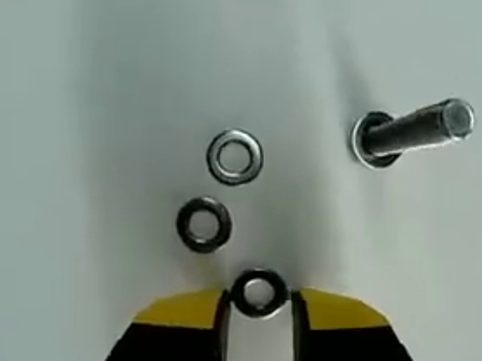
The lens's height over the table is 12.9 cm.
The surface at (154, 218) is 0.0 cm above the table.
